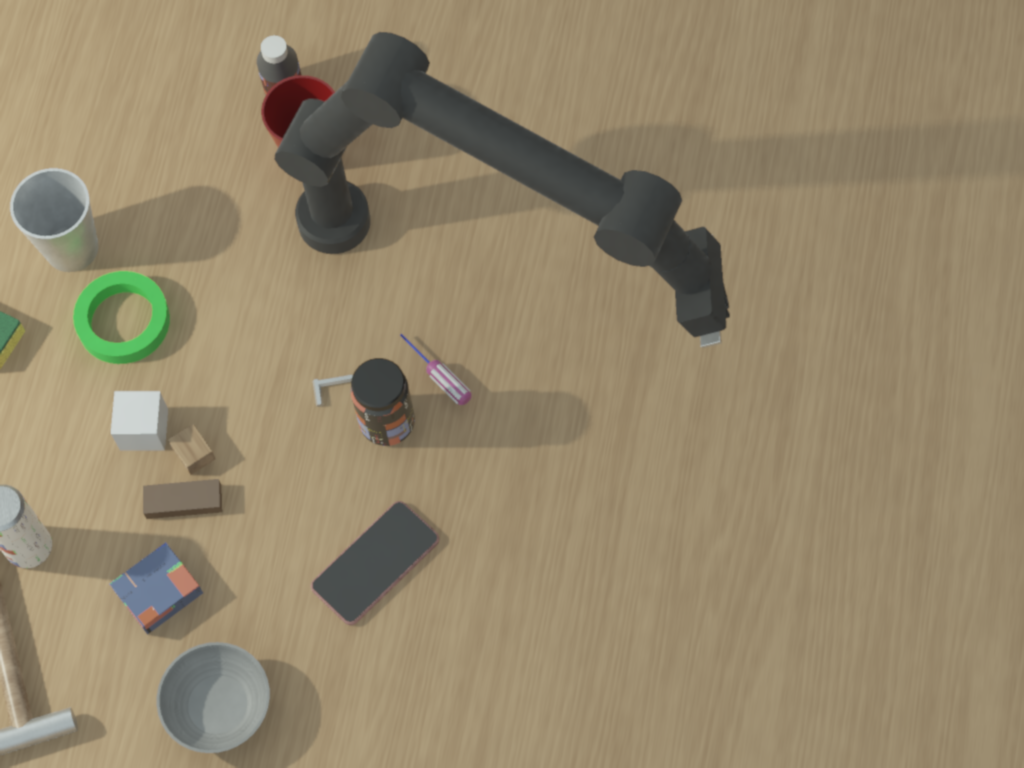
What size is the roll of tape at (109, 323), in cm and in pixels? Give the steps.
Actual size ≈ 10.7 cm
Opposite edges: (81, 340), (162, 294)
Size in the image = √((162 - 81)² + (340 - 294)²) = 93 px
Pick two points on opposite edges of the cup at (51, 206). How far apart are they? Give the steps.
Actual size ≈ 12.3 cm
Opposite edges: (27, 178), (95, 256)
Size in the image = √((95 - 27)² + (256 - 178)²) = 103 px
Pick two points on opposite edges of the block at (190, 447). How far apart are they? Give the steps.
Actual size ≈ 4.7 cm
Opposite edges: (180, 432), (203, 466)
Size in the image = √((203 - 180)² + (466 - 432)²) = 41 px
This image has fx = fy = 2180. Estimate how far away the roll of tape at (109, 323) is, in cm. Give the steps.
Distance = focal length × actual size / size in the image = 2180 × 10.7 / 93 = 250.8 cm
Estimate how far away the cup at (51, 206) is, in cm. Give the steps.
Distance = focal length × actual size / size in the image = 2180 × 12.3 / 103 = 260.3 cm
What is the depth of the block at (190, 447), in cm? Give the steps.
Distance = focal length × actual size / size in the image = 2180 × 4.7 / 41 = 249.9 cm
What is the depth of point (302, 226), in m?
2.550
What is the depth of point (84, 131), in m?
2.652
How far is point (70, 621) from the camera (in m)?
2.407
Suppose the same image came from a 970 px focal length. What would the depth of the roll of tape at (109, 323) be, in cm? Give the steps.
Distance = focal length × actual size / size in the image = 970 × 10.7 / 93 = 111.6 cm
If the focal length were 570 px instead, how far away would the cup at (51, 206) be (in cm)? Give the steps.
Distance = focal length × actual size / size in the image = 570 × 12.3 / 103 = 68.1 cm
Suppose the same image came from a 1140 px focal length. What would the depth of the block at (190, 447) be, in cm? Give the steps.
Distance = focal length × actual size / size in the image = 1140 × 4.7 / 41 = 130.7 cm
